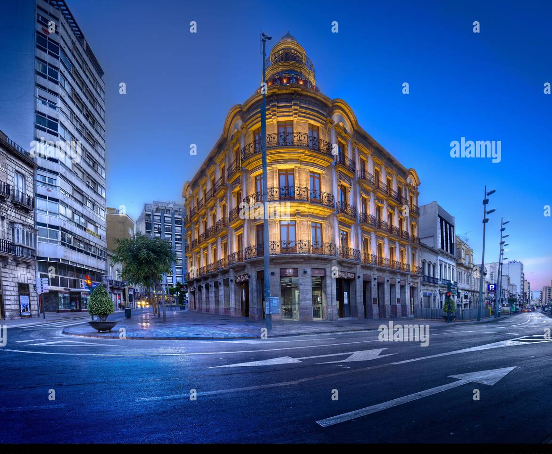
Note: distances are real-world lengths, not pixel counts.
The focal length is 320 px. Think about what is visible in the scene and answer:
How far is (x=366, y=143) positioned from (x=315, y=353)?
26.5 metres

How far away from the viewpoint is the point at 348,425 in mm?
3556

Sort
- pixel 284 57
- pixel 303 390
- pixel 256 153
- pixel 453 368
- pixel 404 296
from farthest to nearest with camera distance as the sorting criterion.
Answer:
pixel 404 296, pixel 284 57, pixel 256 153, pixel 453 368, pixel 303 390

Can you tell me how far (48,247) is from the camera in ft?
124

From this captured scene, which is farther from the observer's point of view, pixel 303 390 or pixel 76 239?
pixel 76 239

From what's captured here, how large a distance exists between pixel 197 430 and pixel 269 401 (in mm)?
1306

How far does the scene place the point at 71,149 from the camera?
44.2m

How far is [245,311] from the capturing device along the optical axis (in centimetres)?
2797

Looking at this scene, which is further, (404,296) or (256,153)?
(404,296)

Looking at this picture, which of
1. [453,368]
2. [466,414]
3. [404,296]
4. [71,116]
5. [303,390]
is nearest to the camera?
[466,414]

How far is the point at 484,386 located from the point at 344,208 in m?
21.5

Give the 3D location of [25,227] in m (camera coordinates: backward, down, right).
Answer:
(-32.44, 0.05, -26.33)

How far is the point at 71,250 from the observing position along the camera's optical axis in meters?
42.8

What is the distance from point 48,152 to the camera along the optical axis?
3885 centimetres

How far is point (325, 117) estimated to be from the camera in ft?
85.3

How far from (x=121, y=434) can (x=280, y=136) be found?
74.6ft

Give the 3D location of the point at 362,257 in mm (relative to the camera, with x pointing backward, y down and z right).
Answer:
(-28781, 2721, 7702)

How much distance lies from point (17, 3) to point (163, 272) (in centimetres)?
3742

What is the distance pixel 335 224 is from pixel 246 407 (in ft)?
73.4

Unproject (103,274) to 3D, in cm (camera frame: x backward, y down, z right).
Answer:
(-5593, 858, -3104)

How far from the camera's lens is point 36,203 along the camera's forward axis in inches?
1444

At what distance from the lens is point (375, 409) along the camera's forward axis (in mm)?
4111

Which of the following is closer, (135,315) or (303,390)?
(303,390)
